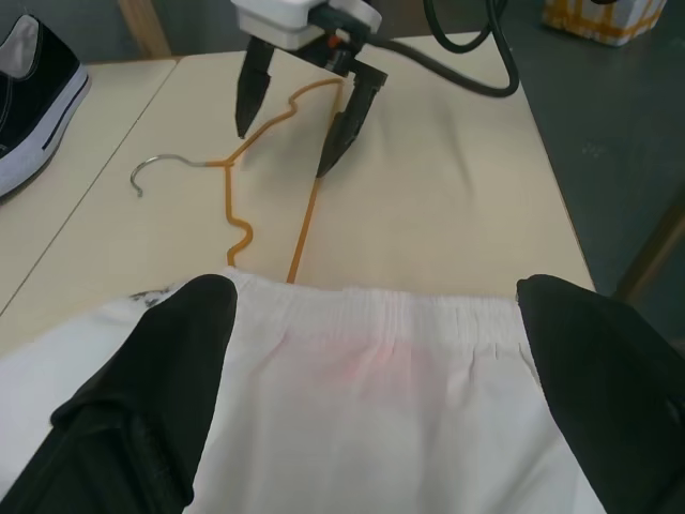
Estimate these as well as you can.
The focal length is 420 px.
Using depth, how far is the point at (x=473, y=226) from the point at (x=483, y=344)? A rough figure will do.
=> 9 centimetres
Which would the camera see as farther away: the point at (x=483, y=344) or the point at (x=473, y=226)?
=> The point at (x=473, y=226)
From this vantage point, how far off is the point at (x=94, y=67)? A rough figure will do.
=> 50 centimetres
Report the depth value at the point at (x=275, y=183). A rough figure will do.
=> 32 centimetres
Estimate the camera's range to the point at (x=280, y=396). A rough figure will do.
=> 21 centimetres
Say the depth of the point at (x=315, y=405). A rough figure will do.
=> 20 centimetres
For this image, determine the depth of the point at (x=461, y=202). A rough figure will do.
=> 29 centimetres
